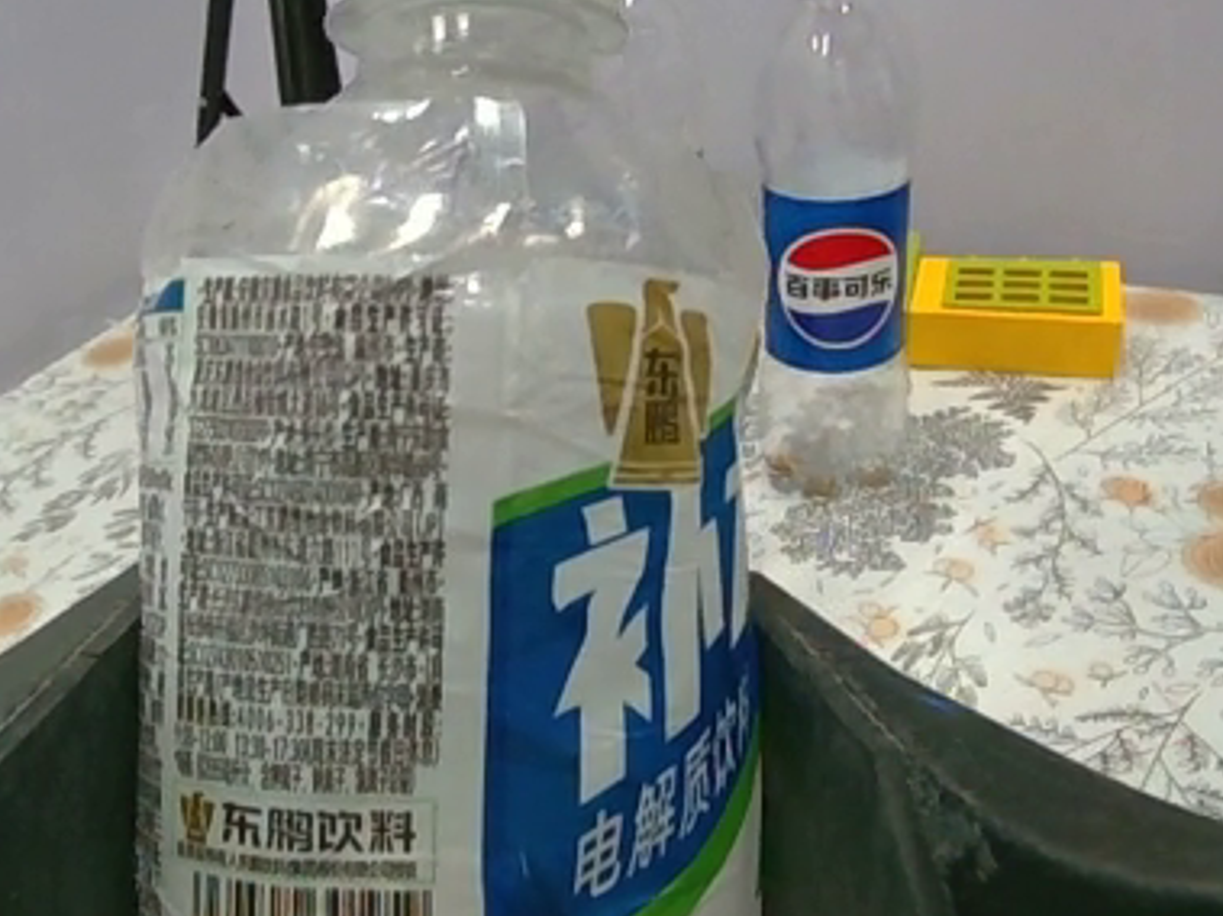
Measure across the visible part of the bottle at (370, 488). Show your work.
Real size ≈ 5.3 cm
Edge pixels: (142, 487), (736, 490)
Size in the image = √((736 − 142)² + (490 − 487)²) = 594 px
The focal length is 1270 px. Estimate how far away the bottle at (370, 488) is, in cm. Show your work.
Distance from the camera = focal length × real size ÷ size in the image = 1270 × 5.3 ÷ 594 = 11.3 cm
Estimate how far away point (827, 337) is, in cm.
51.4
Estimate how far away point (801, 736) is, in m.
0.112
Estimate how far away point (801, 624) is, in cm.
12.2
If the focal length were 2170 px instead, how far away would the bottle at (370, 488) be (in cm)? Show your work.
Distance from the camera = focal length × real size ÷ size in the image = 2170 × 5.3 ÷ 594 = 19.4 cm
